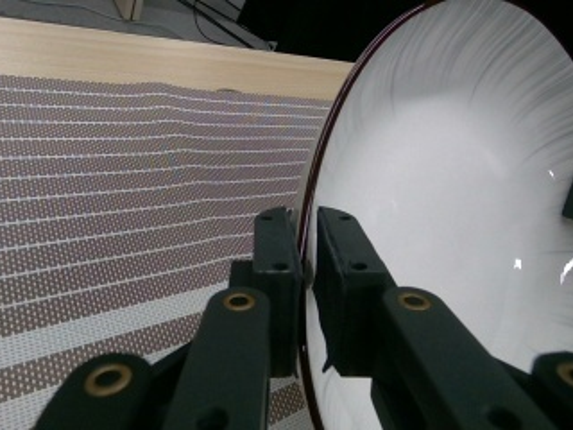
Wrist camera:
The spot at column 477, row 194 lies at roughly 0.182 m from the camera.
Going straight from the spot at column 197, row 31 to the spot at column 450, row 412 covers 1.752 m.
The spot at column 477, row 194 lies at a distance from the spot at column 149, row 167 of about 0.172 m.
